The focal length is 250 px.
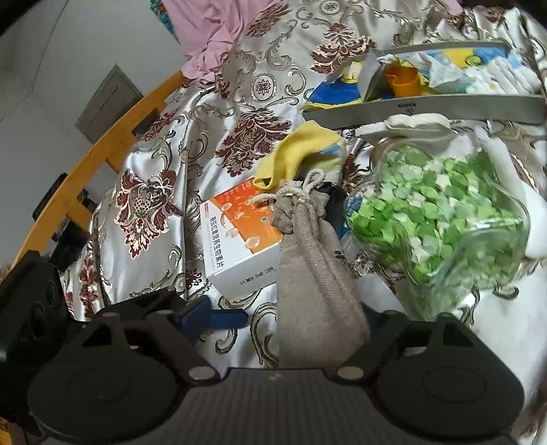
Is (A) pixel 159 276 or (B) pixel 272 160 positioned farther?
(A) pixel 159 276

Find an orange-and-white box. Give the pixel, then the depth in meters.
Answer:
[239,232], 0.238 meters

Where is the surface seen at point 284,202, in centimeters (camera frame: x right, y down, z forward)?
(0.6, -3.0, 21.6)

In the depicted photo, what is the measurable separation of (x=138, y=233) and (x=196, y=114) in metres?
0.278

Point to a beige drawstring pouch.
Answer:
[314, 290]

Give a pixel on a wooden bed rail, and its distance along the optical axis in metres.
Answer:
[102,144], 0.533 metres

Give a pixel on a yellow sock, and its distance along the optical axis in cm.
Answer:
(301, 150), 23.3 cm

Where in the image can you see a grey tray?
(427, 109)

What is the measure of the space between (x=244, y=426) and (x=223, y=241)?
207 millimetres

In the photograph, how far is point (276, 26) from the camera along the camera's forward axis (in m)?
0.496

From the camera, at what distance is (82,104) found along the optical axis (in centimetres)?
135.9

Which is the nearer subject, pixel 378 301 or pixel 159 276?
pixel 378 301

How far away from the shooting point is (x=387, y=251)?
176 millimetres

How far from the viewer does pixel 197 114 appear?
0.456 meters

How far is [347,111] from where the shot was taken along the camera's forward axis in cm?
31.2

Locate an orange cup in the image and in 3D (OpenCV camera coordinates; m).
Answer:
(404, 80), at (0.170, -0.211, 0.261)

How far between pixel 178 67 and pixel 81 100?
1047 millimetres

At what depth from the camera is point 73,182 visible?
1.528 feet

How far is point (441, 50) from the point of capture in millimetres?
305

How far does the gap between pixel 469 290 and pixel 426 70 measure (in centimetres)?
28.3

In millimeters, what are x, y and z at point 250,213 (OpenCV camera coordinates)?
(-27, -24, 253)

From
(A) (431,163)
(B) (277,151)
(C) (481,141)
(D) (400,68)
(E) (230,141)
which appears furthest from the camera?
(E) (230,141)

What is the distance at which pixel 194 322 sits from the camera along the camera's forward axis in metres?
0.186
